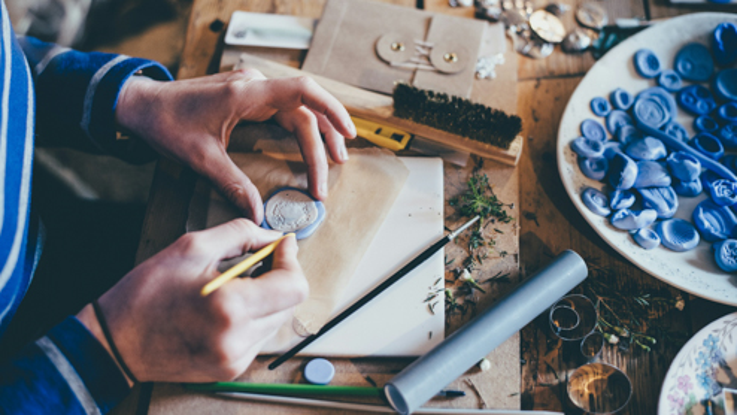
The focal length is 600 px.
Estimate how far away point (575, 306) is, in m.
0.481
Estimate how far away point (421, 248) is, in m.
0.488
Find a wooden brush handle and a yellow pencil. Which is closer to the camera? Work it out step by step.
Wooden brush handle: at (382, 111), depth ≈ 53.2 cm
Yellow pencil: at (242, 266), depth ≈ 39.5 cm
Comparison: 39.5 < 53.2
Closer to the camera: yellow pencil
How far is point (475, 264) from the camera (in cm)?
49.0
